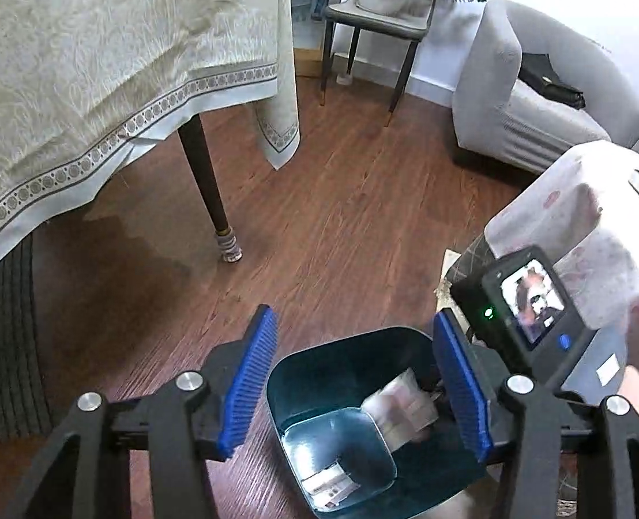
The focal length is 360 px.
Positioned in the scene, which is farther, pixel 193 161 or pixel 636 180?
pixel 193 161

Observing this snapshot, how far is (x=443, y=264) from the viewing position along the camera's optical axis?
2.950 feet

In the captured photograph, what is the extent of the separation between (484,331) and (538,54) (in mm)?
1609

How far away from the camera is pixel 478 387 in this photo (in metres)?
0.078

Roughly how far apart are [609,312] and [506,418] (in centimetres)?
26.1

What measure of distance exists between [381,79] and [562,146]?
102.3 cm

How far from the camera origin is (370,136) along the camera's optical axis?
128.5 centimetres

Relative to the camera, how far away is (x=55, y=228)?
787 millimetres

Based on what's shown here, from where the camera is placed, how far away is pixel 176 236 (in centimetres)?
84.1

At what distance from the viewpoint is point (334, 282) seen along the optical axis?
0.820 m

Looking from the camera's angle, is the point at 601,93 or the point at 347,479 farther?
the point at 601,93

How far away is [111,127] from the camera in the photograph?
0.897 feet

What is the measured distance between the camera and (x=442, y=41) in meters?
1.408

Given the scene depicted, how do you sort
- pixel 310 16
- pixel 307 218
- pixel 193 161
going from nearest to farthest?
pixel 193 161 < pixel 307 218 < pixel 310 16

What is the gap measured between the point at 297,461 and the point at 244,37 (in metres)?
0.645

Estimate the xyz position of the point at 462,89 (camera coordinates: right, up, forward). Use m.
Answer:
(0.539, 0.643, 1.159)

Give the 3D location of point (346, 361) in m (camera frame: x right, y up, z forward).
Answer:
(0.036, -0.144, 0.483)
